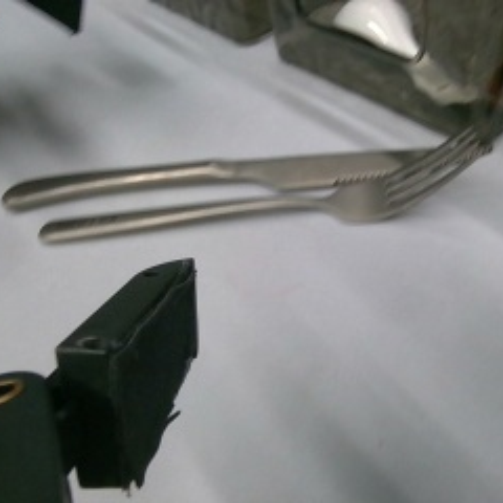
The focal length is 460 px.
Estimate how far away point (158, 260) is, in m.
0.186
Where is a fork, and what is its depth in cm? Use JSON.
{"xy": [365, 202], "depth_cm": 18.6}
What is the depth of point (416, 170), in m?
0.187
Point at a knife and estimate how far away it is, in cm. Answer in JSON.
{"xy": [325, 170], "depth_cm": 20.3}
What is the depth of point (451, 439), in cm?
12.7
